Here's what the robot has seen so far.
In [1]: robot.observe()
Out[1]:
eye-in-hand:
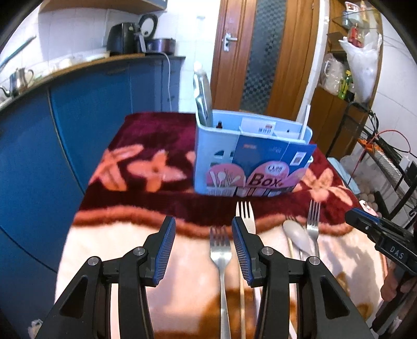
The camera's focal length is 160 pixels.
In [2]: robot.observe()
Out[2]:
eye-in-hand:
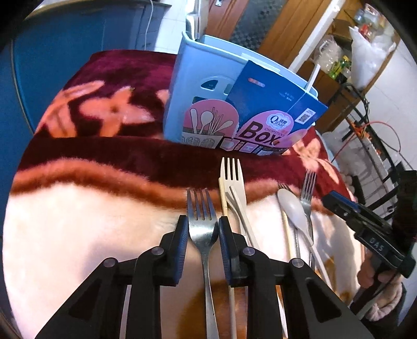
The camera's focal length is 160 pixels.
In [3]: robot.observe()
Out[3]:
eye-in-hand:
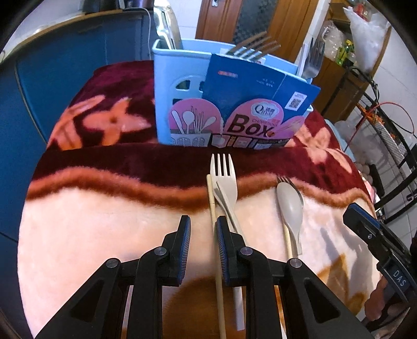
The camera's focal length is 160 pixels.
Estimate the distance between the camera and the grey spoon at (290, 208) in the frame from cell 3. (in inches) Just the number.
6
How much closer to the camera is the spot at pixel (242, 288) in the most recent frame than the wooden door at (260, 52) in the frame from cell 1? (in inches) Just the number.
34
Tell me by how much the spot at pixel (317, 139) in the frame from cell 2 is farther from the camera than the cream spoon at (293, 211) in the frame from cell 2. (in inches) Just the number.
7
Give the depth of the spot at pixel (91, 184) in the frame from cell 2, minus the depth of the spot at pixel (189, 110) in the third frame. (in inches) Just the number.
-1
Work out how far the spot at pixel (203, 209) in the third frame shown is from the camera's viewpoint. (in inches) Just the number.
5
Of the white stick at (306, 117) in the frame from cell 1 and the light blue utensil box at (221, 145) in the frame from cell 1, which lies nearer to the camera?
light blue utensil box
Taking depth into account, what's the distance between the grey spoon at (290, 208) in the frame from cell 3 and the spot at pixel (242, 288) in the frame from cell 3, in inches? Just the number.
4
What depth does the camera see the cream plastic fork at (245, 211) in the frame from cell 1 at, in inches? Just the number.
8
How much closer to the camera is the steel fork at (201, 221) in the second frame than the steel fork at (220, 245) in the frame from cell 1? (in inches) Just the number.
2
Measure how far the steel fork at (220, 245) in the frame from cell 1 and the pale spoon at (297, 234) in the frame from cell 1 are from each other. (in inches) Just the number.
4
